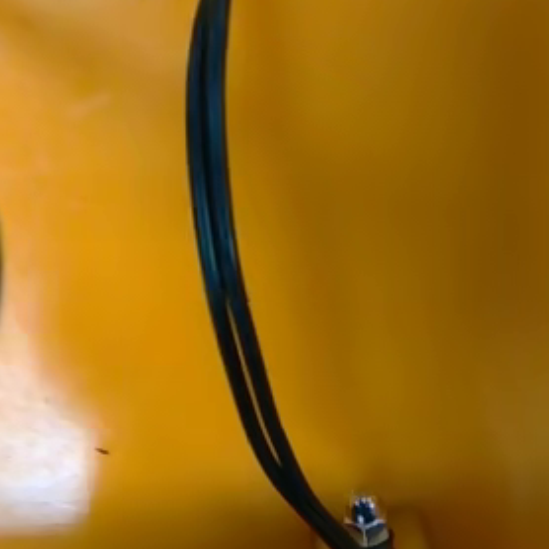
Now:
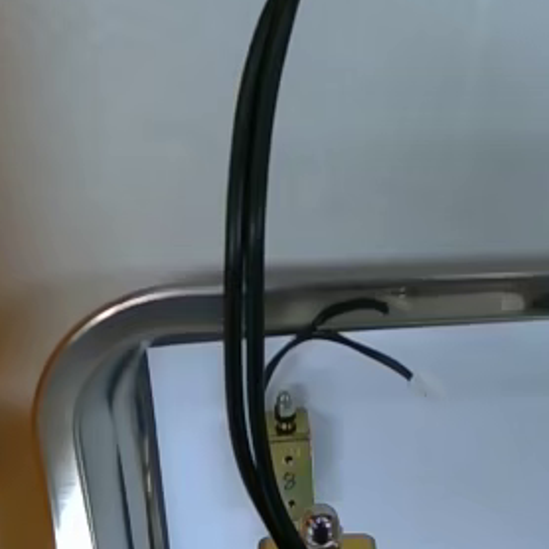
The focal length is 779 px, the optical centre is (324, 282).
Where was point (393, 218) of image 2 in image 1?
out of view
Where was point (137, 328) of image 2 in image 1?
out of view
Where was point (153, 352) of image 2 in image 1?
out of view
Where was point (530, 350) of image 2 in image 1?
out of view
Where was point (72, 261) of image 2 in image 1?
out of view
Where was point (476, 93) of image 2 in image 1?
out of view
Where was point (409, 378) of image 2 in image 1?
out of view
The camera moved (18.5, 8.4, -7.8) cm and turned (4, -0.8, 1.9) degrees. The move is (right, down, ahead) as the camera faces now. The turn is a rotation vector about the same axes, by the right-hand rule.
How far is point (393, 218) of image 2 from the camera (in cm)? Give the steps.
Match in image 1: out of view, so can't triangulate
Depth by eye ≈ 21.3 cm
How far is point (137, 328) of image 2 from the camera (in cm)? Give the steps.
Match in image 1: out of view, so can't triangulate
Depth by eye ≈ 18.4 cm
